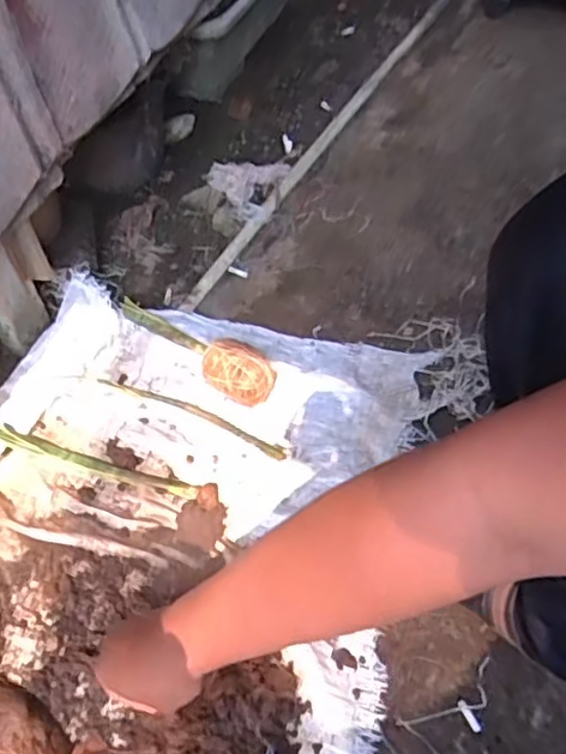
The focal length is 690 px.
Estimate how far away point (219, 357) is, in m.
0.89
